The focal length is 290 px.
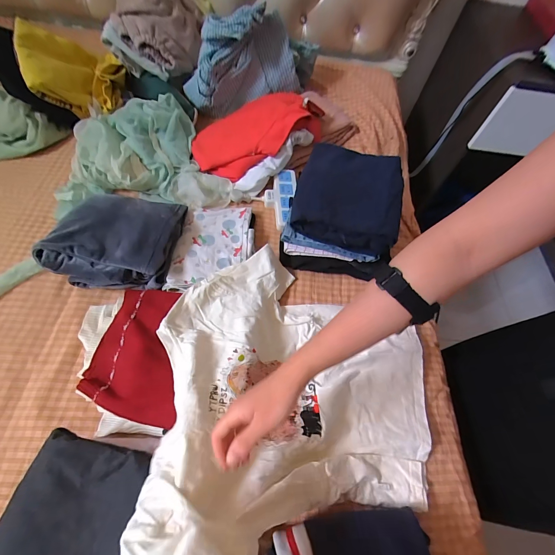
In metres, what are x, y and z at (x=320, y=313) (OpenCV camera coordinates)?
(0.090, 0.075, 0.614)

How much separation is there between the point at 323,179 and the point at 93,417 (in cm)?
60.4

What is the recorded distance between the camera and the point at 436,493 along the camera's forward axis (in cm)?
47.4

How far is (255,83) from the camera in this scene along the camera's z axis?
2.820 ft

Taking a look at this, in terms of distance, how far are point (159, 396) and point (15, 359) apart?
11.54 inches

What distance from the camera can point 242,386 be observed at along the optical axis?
447 mm

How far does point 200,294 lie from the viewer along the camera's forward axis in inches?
21.24

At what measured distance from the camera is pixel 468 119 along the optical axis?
36.02 inches

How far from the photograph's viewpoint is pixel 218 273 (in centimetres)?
58.8

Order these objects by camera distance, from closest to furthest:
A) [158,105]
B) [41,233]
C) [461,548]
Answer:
[461,548]
[41,233]
[158,105]

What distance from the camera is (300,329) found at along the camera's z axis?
1.921 feet

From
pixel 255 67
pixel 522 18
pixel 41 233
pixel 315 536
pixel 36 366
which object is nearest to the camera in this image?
pixel 315 536

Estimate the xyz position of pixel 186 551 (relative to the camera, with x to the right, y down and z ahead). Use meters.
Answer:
(-0.082, 0.248, 0.263)

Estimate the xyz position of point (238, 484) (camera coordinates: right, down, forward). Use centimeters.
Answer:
(-4.9, 26.0, 36.5)

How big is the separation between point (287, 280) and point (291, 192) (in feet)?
0.847

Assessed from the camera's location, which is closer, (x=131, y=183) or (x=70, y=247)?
(x=70, y=247)

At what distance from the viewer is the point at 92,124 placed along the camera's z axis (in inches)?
26.19

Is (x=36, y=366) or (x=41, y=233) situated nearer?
(x=36, y=366)

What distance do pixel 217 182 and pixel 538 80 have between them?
873mm

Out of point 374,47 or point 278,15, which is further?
point 374,47

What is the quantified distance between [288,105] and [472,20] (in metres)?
0.911

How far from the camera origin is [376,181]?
2.011 feet

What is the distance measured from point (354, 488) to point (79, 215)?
67.1 centimetres
